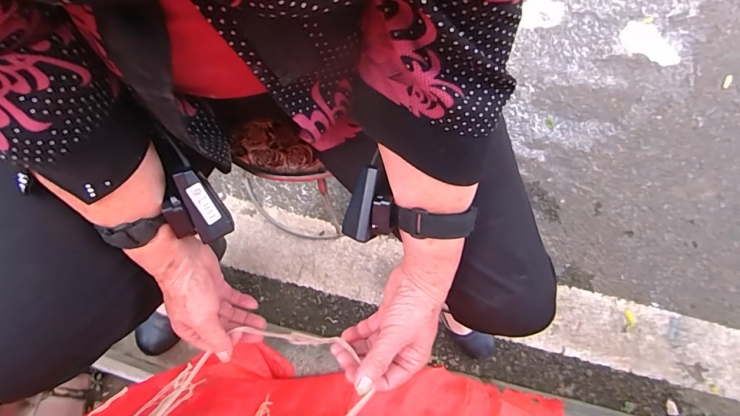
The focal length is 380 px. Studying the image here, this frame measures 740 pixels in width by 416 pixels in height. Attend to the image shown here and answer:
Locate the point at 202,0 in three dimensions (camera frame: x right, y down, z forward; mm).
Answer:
(-93, -115, 212)

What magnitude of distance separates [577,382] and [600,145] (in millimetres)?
540

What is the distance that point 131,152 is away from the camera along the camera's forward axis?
29.9 centimetres

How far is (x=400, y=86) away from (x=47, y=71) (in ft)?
0.720

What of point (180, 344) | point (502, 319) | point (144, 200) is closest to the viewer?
point (144, 200)

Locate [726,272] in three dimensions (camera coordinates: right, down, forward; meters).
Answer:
(0.800, 0.145, 0.862)

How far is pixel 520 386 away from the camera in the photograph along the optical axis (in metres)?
0.815

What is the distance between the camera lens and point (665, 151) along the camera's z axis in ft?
2.971

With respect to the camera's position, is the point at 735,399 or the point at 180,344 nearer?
the point at 180,344

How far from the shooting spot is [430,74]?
0.810ft

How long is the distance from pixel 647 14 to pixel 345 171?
1.007 meters

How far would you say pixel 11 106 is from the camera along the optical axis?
235 millimetres

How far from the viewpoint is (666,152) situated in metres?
0.903

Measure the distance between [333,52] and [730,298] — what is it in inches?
41.81

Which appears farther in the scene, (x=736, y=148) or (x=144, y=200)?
(x=736, y=148)

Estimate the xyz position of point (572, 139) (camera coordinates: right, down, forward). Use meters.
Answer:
(0.480, -0.163, 0.912)

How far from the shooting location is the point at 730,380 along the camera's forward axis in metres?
0.824

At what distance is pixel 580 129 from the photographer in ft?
2.992

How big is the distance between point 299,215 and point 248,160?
0.433 m

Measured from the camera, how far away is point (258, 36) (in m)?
0.234

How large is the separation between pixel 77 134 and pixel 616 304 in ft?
3.241

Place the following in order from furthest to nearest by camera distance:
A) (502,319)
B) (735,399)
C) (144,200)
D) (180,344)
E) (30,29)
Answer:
(735,399) > (180,344) > (502,319) > (144,200) > (30,29)

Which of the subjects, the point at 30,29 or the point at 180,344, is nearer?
the point at 30,29
